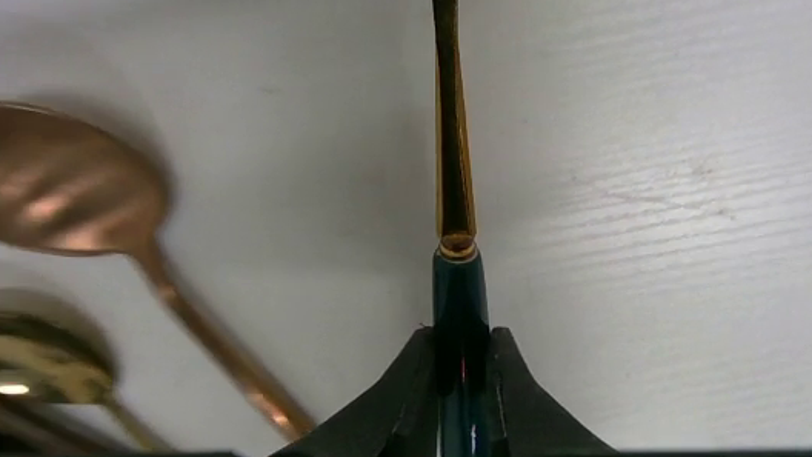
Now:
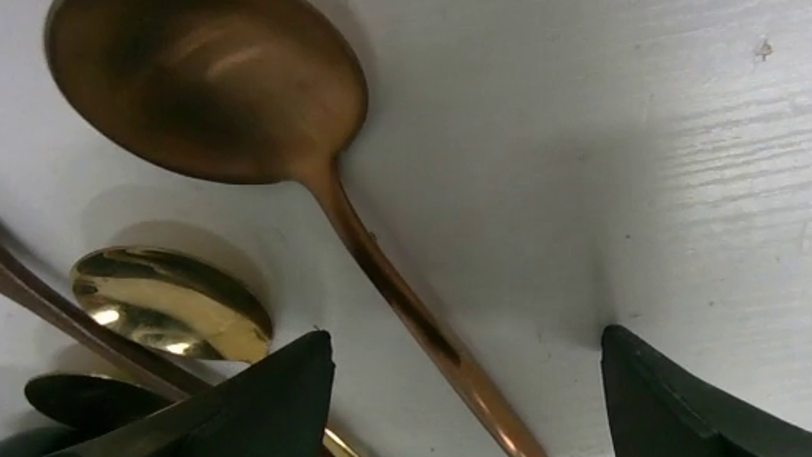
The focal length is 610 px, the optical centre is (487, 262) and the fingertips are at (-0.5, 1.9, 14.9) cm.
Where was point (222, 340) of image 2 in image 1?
[60, 382]
